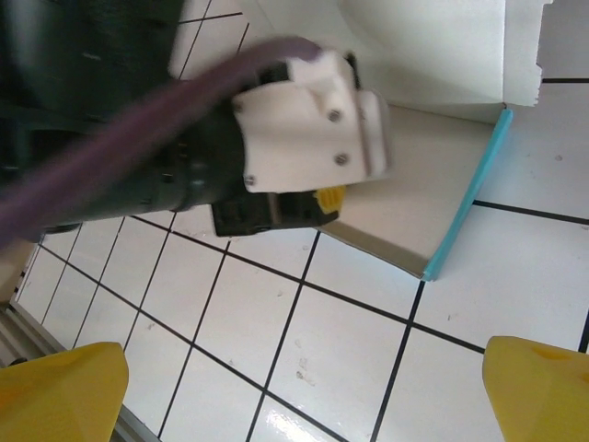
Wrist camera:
Query: how much distance between gripper fingers and the paper box at column 451, row 62
(in m) Answer in a sentence.
Result: From the fingertips, the distance to the paper box at column 451, row 62 comes to 0.228 meters.
